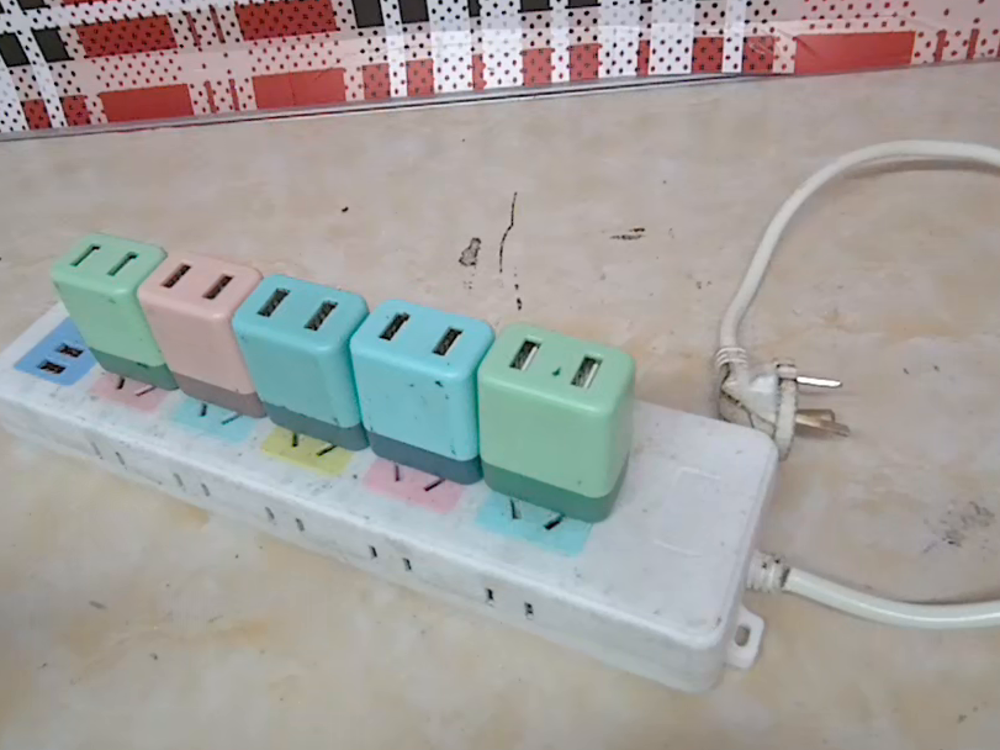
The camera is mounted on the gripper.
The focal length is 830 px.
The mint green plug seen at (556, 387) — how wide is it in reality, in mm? 44
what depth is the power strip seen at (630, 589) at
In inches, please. 9.2
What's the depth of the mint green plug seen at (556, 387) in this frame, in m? 0.222
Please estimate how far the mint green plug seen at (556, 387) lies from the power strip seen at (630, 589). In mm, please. 57
